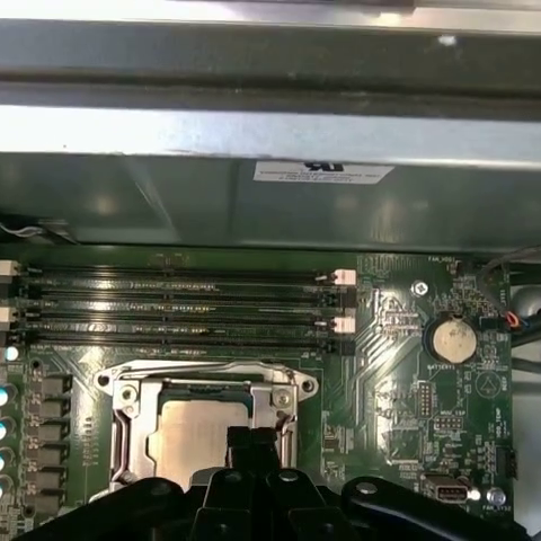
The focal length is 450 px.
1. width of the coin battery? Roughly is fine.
2 cm, roughly.
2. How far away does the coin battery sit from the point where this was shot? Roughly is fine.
Around 20 cm.
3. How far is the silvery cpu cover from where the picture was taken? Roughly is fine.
Looks like 20 cm.
